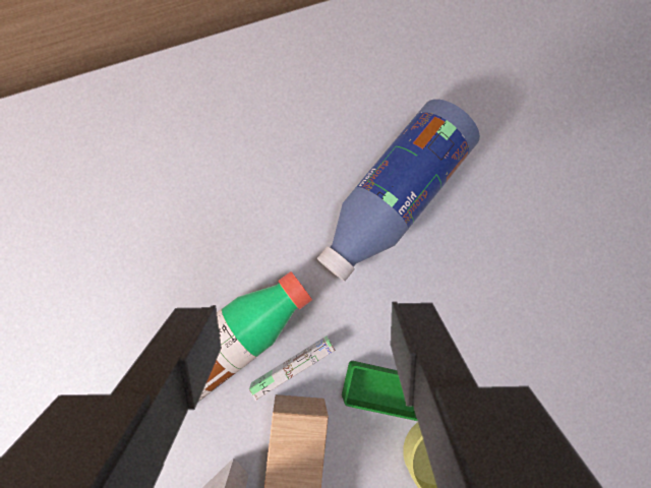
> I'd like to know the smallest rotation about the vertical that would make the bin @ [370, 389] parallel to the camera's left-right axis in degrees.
about 13°
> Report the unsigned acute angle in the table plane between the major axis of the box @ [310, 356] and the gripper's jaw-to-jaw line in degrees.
about 30°
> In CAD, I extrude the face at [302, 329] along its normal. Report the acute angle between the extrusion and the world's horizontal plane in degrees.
about 90°
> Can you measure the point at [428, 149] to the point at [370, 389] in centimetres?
about 21.3 centimetres
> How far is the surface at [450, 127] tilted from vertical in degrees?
about 88°
